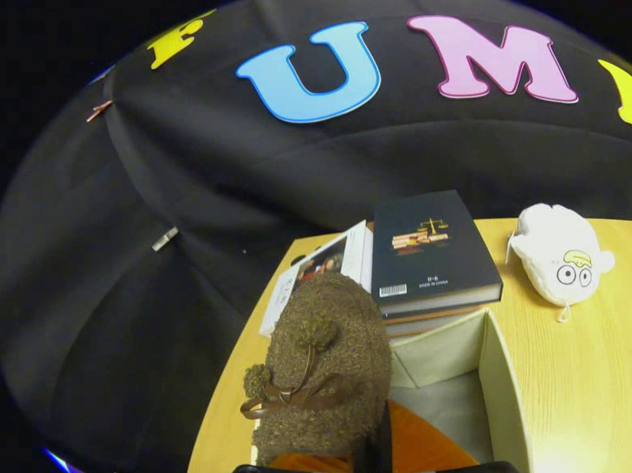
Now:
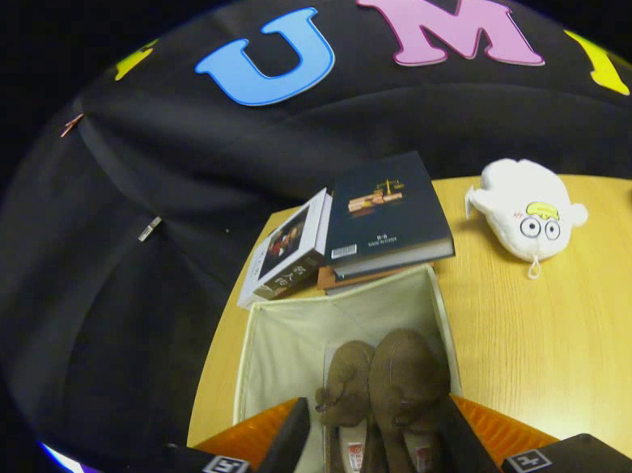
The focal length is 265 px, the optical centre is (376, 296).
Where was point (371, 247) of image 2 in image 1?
[421, 289]
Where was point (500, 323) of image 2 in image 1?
[533, 365]
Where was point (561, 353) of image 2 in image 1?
[586, 392]
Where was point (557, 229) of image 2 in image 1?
[589, 276]
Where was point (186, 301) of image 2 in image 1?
[196, 319]
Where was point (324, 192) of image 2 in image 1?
[363, 225]
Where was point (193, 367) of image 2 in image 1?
[198, 387]
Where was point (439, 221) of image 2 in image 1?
[489, 268]
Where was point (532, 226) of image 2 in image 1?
[568, 274]
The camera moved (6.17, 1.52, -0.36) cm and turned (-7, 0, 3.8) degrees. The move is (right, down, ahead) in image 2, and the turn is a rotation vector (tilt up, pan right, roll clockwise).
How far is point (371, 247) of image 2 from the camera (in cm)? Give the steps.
Same point in image 1: (421, 289)
Lens distortion: too large to triangulate
Estimated depth ≈ 33.1 cm
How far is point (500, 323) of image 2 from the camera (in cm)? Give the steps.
Same point in image 1: (533, 365)
Lens distortion: too large to triangulate
Estimated depth ≈ 34.3 cm
